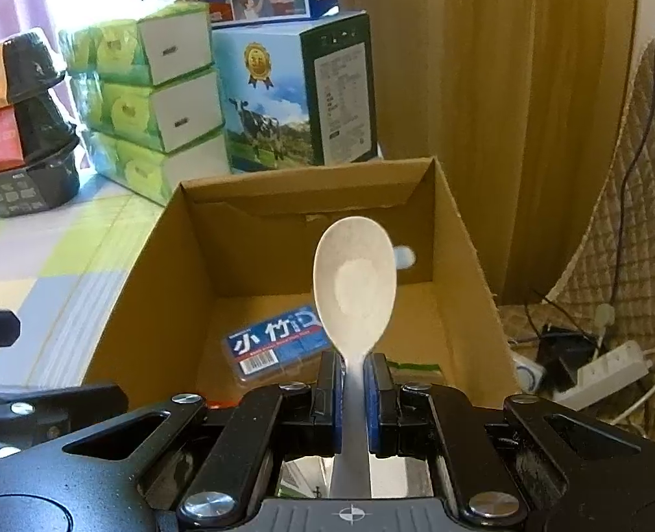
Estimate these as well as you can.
* **sensor-to-off-white plastic rice spoon at (354, 283) distance (inches):** 6.8
* **depth at the spot at pixel (222, 387) (inches):** 14.9
* **camera depth of the spot at pixel (399, 443) (inches):** 3.6
* **distance camera to the spot at pixel (546, 104) (inches):** 28.4
* **the spot at pixel (80, 124) camera range (inches):** 26.4
